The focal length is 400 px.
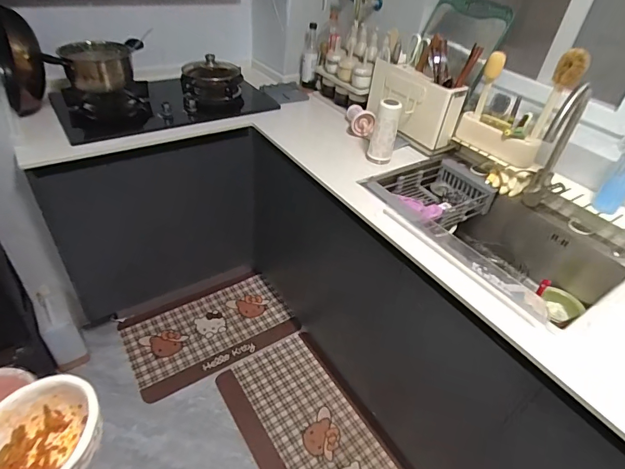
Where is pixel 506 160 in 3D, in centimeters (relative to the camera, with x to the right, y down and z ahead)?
(62.1, -23.7, 126.6)

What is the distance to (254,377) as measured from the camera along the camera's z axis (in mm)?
1631

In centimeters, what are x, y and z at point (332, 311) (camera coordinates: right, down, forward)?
(9.1, 35.0, 180.7)

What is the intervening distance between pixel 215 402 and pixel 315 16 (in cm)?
161.5

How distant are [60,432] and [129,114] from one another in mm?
1312

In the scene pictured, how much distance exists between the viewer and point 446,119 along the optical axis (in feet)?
4.27

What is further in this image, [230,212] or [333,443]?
[230,212]

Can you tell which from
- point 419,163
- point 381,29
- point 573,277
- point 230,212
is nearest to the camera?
point 573,277

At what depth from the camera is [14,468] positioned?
405mm

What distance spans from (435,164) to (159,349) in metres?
1.35

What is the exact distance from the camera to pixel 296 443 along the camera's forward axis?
143.6 centimetres

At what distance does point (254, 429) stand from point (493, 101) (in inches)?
55.62

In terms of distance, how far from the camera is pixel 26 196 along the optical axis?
4.012 feet

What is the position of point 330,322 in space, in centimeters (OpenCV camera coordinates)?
(8.2, 40.2, 180.6)

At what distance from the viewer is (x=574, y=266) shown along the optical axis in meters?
1.16

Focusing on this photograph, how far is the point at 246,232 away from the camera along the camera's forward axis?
1939 mm

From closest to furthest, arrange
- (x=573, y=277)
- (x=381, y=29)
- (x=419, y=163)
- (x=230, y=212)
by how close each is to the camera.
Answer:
(x=573, y=277) < (x=419, y=163) < (x=381, y=29) < (x=230, y=212)

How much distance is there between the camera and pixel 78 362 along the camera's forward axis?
5.064 feet

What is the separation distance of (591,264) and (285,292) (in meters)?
1.27

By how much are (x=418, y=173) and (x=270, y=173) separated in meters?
0.63

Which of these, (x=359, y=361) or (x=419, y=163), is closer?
(x=419, y=163)

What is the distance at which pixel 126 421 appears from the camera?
4.820ft
